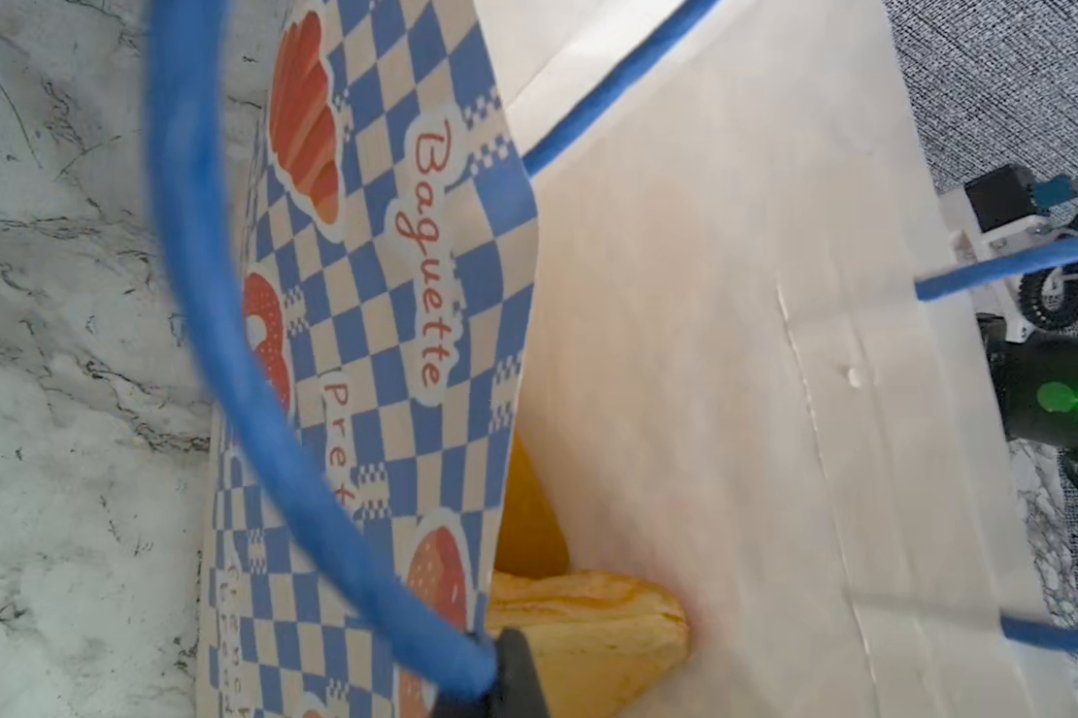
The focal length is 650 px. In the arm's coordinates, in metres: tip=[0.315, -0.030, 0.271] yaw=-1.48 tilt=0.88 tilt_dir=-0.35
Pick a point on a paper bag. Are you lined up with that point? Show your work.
Paper bag: pixel (753, 411)
Spot straight below the gripper: (466, 671)
Error right in the picture: about 0.121 m
Error up in the picture: about 0.047 m
Picture right, in the arm's axes = (cos(yaw), sin(yaw)) = (cos(-1.48), sin(-1.48)) = (0.091, -0.996)
Picture up, in the arm's axes = (-sin(yaw), cos(yaw)) = (0.996, 0.091)
Move = error right * picture right + error up * picture up = 0.121 * (0.091, -0.996) + 0.047 * (0.996, 0.091) = (0.058, -0.116) m
Goal = tip + move = (0.315, -0.030) + (0.058, -0.116) = (0.373, -0.146) m
Distance to move = sqrt(0.058^2 + (-0.116)^2) = 0.130 m
Lined up (within 0.02 m)? 0.130 >= 0.02, so no
